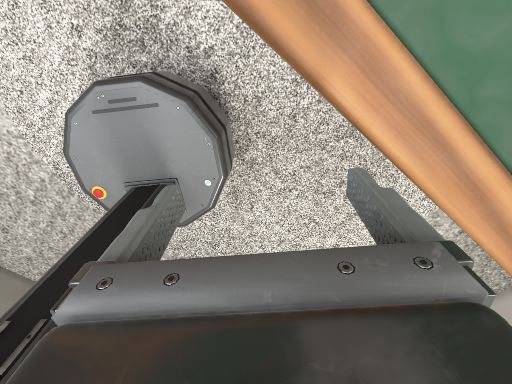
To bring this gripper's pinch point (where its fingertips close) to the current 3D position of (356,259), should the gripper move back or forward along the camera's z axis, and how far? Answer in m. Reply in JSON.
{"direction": "back", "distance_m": 0.093}

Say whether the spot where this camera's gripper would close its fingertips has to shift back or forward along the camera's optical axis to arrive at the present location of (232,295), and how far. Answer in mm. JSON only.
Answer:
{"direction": "back", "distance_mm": 99}

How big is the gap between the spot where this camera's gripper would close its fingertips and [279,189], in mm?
939

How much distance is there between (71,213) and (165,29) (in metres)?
0.955

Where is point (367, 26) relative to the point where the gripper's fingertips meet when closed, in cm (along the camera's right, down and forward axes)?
(8.2, -12.7, 2.5)

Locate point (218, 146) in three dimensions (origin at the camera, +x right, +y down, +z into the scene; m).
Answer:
(-0.114, -0.138, 0.740)

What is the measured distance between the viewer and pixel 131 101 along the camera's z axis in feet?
2.226

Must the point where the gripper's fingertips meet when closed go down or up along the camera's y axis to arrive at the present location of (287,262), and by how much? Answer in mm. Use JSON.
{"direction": "down", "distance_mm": 23}

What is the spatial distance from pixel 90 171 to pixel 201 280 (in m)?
0.887

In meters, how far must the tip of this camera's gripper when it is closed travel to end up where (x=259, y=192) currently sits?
0.943

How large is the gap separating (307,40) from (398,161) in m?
0.145

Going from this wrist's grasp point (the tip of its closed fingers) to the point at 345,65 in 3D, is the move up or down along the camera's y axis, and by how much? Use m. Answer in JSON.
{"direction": "up", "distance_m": 0.103}

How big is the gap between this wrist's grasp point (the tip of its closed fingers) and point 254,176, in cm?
90.8

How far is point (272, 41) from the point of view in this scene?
198 millimetres

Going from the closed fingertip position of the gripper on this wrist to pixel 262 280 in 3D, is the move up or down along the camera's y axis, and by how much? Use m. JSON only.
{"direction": "down", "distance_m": 0.026}

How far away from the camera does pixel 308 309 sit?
0.200 feet

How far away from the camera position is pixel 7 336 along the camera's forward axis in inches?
14.09

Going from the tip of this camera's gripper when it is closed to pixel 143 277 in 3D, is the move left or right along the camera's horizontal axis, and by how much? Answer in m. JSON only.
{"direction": "left", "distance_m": 0.039}

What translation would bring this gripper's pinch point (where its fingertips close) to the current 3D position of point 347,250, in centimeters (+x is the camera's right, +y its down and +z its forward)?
(2.3, 1.9, -9.0)

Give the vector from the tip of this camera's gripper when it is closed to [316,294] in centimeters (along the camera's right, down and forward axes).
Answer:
(1.1, 2.8, -10.2)
